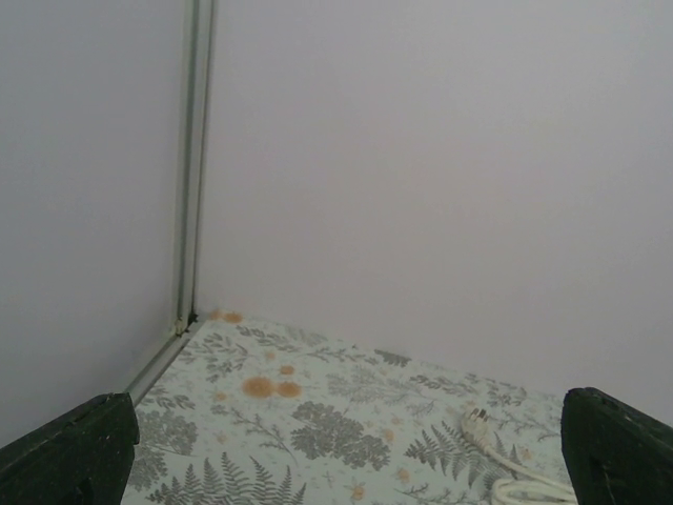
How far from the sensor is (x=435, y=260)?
2.139 ft

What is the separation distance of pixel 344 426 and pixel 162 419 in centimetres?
21.8

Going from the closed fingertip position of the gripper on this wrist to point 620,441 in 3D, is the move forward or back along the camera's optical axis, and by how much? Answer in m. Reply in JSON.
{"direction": "back", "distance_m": 0.020}

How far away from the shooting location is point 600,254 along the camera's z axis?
1.985 ft

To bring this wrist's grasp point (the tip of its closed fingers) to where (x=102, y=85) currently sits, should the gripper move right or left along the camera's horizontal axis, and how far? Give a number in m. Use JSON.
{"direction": "left", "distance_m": 0.223}

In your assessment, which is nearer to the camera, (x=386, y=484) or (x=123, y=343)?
(x=386, y=484)

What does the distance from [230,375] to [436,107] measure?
44.1cm

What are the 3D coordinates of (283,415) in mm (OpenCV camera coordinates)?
(-66, 203, 568)

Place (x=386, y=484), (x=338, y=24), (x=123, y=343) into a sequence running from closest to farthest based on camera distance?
(x=386, y=484)
(x=338, y=24)
(x=123, y=343)

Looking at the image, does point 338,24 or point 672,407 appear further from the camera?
point 672,407

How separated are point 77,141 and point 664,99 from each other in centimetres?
63.1

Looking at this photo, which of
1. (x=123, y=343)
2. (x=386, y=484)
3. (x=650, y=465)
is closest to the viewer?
(x=650, y=465)

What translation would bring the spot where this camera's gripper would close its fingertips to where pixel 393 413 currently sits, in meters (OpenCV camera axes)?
(0.074, 0.181, 0.512)

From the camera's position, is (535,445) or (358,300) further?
(358,300)

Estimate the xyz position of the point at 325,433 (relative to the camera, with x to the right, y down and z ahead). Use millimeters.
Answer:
(-14, 220, 553)

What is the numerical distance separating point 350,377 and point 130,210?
0.369 metres

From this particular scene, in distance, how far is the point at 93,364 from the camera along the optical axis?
53.2cm

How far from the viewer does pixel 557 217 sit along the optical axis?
59.6 centimetres

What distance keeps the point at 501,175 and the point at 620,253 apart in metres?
0.194

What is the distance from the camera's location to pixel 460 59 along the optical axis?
54.4 cm

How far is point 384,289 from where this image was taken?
2.250ft

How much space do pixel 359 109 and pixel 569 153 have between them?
26.9 centimetres

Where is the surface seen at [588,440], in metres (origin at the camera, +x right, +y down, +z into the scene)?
(0.047, 0.035, 0.084)

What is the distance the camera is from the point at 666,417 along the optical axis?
67.3cm

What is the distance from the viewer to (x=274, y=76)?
58.9cm

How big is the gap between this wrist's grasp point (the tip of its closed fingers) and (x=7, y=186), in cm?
36.9

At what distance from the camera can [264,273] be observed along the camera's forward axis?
0.712m
